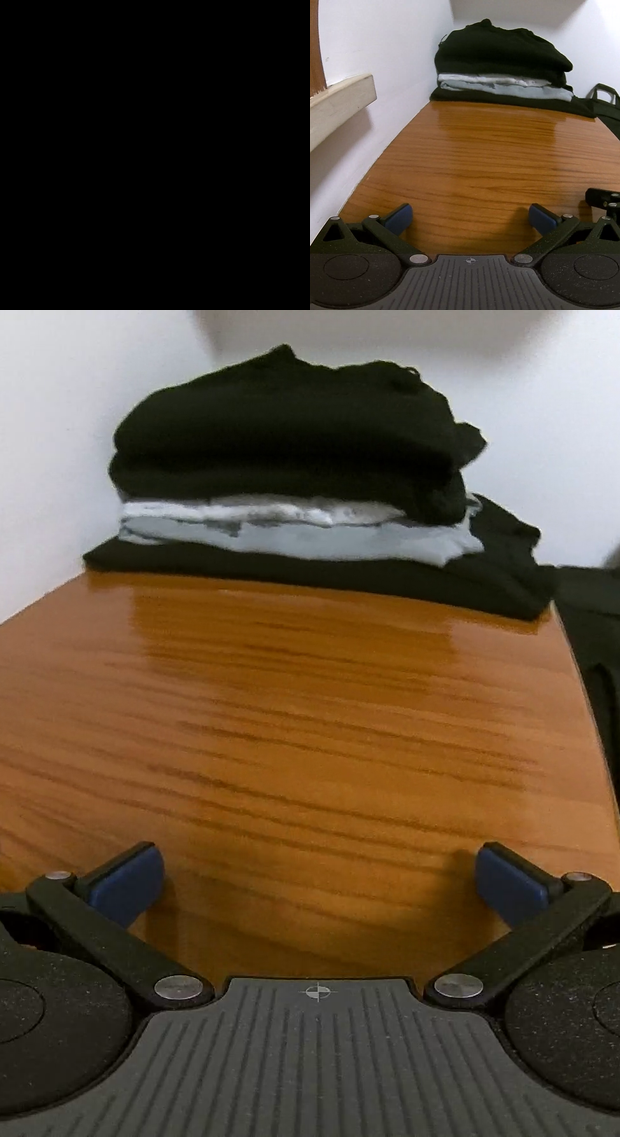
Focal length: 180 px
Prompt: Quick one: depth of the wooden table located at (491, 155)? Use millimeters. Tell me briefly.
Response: About 226 millimeters from the camera.

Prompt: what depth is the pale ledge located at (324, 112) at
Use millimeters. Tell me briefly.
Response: Roughly 87 millimeters.

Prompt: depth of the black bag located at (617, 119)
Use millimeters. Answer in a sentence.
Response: I'd say 471 millimeters.

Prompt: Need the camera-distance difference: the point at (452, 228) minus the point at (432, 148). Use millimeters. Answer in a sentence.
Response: My estimate is -92 millimeters.

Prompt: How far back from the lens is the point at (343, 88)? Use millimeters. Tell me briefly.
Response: Depth: 102 millimeters.

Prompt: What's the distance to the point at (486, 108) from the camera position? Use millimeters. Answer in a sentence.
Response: It's 352 millimeters away.

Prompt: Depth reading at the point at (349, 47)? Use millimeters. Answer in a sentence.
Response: I'd estimate 131 millimeters.

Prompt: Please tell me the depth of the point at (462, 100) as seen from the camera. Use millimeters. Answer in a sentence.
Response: The point at (462, 100) sits about 380 millimeters away.

